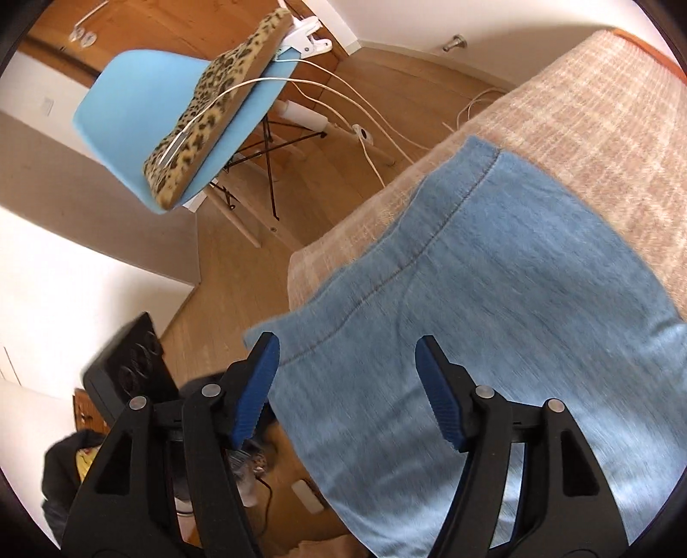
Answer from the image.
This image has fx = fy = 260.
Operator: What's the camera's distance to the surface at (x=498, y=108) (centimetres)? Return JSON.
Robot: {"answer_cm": 16.3}
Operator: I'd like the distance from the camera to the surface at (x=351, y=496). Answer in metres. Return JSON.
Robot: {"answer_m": 0.123}
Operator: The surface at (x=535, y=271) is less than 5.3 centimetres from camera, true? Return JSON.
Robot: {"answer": false}
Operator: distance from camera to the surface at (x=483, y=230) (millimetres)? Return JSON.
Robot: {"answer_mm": 135}
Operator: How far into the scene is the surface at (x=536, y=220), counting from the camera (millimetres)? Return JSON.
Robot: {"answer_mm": 117}
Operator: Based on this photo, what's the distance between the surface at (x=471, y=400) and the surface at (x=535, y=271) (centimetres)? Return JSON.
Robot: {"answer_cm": 8.2}
